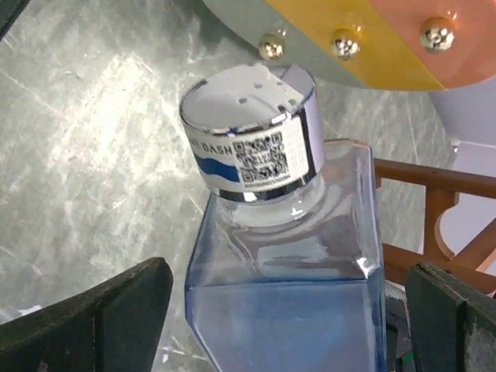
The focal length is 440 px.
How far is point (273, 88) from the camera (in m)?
0.106
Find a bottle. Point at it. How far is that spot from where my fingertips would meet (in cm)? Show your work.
Where the fingertips would meet: pixel (287, 268), depth: about 14.9 cm
Bottle: pixel (283, 291), depth: about 11.4 cm
Ahead = object depth - fingertip depth = 11.4 - 14.9 = -3.5 cm
Right of the fingertips: about 0.0 cm
Down from the fingertips: about 0.2 cm
Straight-line distance = sqrt(ahead^2 + right^2 + down^2) = sqrt((-3.5)^2 + 0.0^2 + 0.2^2) = 3.5 cm
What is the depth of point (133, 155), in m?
0.365
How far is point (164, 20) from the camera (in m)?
0.360
